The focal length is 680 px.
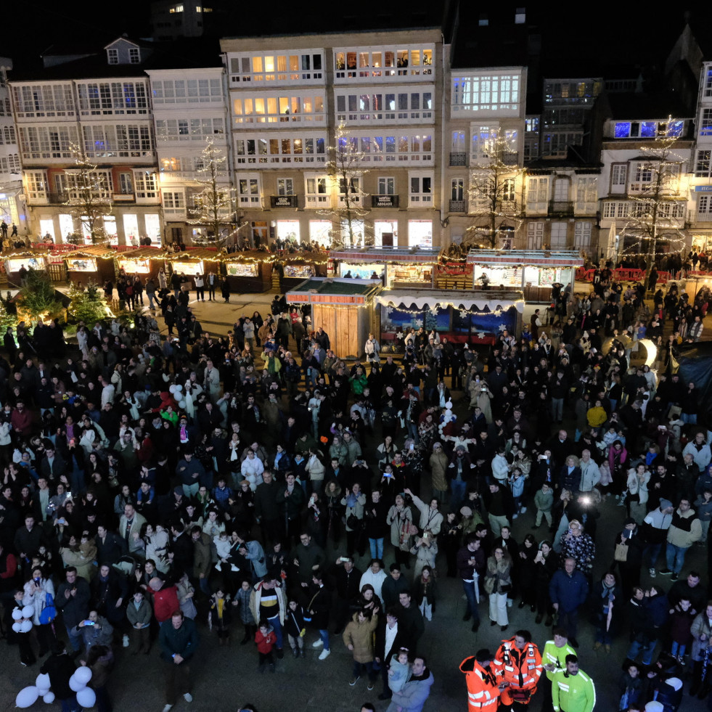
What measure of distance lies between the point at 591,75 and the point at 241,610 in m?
44.6

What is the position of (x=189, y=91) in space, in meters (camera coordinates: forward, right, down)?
(40.97, -9.99, -15.86)

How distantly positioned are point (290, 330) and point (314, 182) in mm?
22512

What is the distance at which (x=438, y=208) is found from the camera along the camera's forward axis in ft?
130

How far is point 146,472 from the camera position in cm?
1150

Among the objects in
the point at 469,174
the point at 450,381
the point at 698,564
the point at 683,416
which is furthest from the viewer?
the point at 469,174

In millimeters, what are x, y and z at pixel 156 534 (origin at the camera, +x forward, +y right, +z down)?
(9820, -2864, 2562)

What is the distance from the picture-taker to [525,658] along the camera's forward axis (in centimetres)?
771

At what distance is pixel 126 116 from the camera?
4228 cm

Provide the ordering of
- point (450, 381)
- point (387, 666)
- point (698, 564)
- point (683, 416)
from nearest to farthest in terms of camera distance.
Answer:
point (387, 666)
point (698, 564)
point (683, 416)
point (450, 381)

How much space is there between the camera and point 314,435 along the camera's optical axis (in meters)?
14.5

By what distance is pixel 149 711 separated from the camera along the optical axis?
8742mm

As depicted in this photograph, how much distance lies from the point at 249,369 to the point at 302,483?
15.7 feet

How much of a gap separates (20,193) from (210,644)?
42880 mm

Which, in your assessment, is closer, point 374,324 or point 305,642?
point 305,642

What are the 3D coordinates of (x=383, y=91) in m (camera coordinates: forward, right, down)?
(38.66, 1.56, -14.96)

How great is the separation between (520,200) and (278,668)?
34.4m

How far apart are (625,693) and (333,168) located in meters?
34.9

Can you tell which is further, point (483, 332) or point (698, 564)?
point (483, 332)

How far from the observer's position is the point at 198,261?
3191 centimetres

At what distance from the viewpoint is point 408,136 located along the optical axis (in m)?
39.2

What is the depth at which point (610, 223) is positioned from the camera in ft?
128

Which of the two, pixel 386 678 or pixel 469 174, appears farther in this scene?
pixel 469 174
